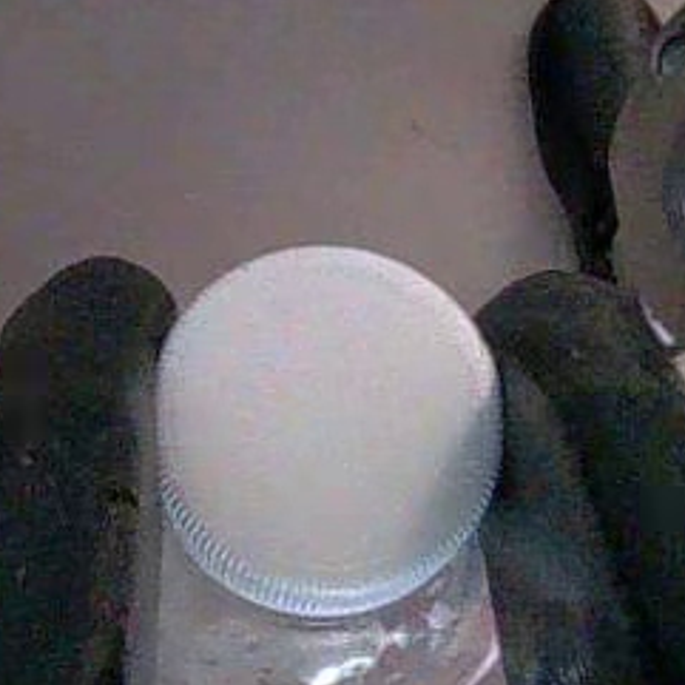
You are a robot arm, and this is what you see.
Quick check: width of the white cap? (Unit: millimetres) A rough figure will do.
26

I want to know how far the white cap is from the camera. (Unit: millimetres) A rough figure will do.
89

